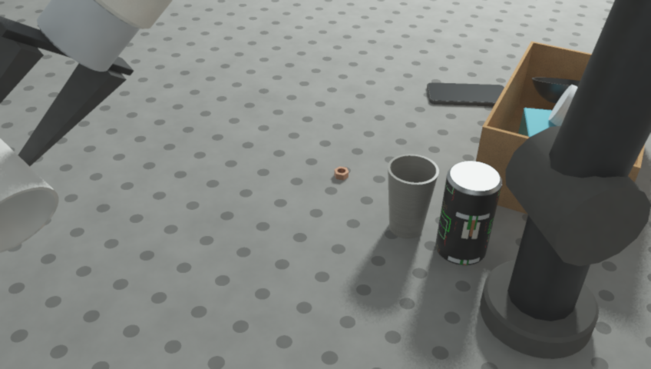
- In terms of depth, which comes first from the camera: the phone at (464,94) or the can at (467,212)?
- The can
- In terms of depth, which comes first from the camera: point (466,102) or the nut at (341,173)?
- The nut at (341,173)
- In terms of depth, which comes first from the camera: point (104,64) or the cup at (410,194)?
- Point (104,64)
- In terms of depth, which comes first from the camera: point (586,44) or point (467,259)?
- Point (467,259)
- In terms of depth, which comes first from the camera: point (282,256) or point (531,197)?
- Point (531,197)
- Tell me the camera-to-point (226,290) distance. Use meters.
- 0.796 metres
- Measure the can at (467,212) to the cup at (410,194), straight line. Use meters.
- 0.078 metres
